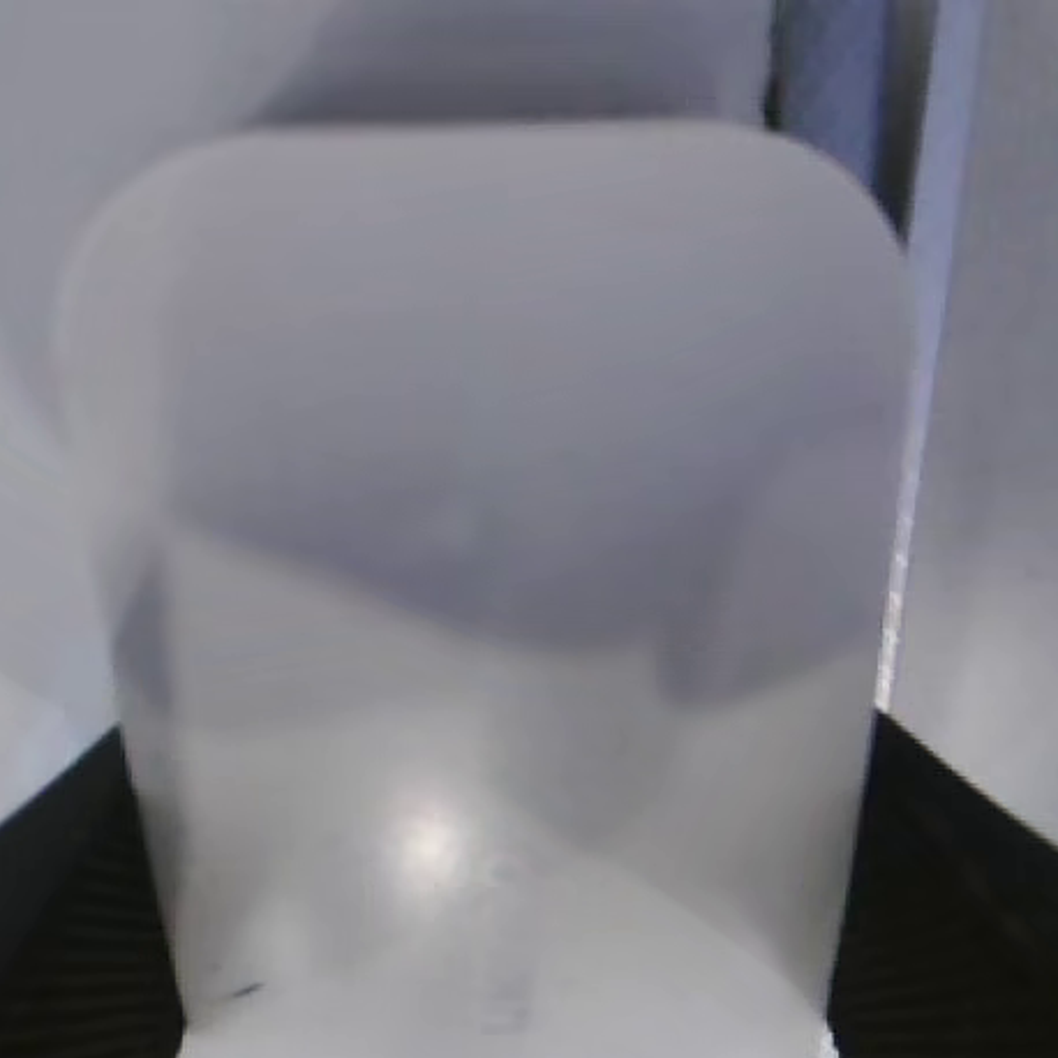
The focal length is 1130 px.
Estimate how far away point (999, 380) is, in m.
0.130
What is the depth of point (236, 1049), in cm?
10.5
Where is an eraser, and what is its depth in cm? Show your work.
Location: (497, 580)
Edges: (109, 611), (881, 611)
Span in the image = 881 − 109 = 772 px
Physical span ≈ 6.1 cm
Distance from the camera = focal length × physical span / span in the image = 1130 × 6.1 / 772 = 8.9 cm
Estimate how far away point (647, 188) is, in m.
0.079
